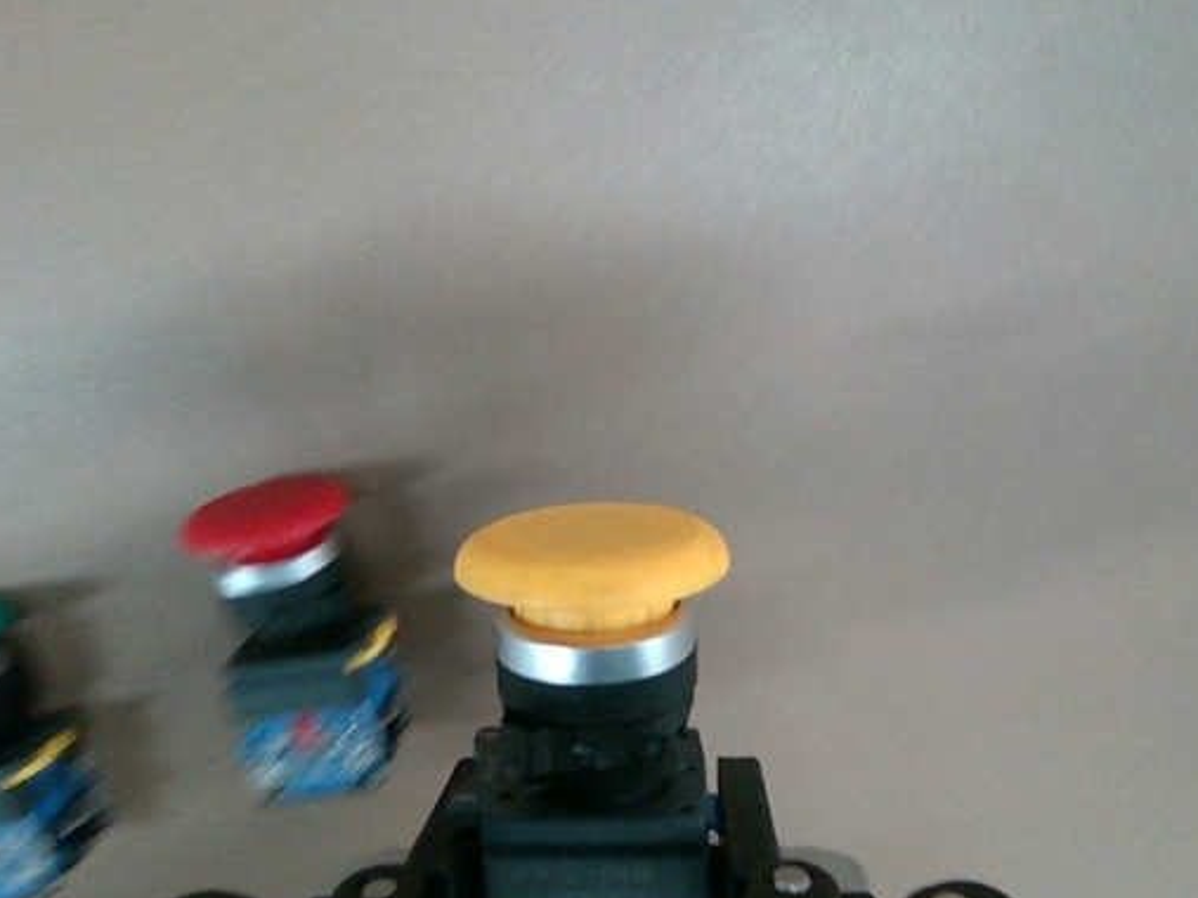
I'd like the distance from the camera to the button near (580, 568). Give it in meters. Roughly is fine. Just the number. 0.13
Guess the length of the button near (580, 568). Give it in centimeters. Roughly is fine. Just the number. 4
